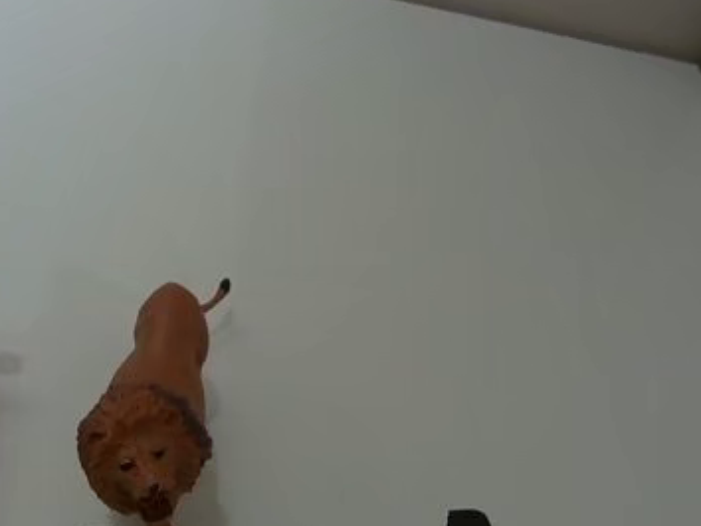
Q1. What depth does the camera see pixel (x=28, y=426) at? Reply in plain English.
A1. Depth: 23.9 cm.

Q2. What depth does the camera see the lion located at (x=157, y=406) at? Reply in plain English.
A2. Depth: 18.1 cm.

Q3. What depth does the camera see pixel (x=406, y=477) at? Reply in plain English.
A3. Depth: 26.7 cm.

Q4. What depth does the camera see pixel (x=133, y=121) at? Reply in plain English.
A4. Depth: 36.0 cm.

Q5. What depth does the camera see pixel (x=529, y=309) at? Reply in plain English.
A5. Depth: 34.2 cm.

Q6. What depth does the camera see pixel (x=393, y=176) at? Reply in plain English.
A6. Depth: 38.2 cm.

